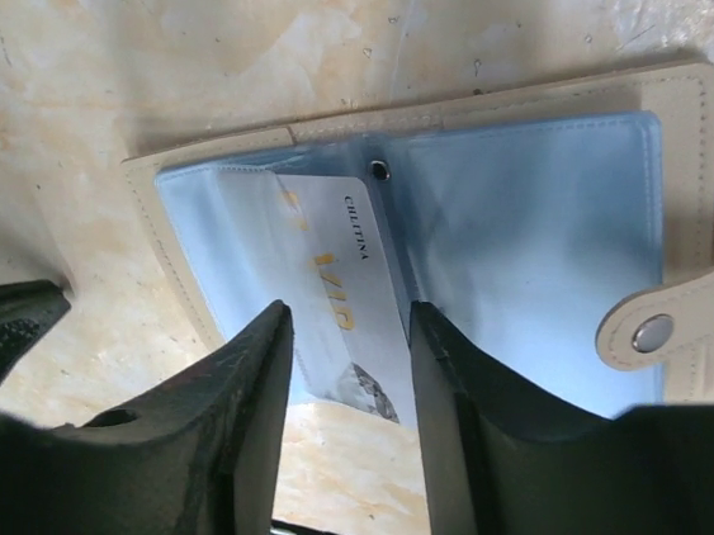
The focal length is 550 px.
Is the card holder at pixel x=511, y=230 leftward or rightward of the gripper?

Right.

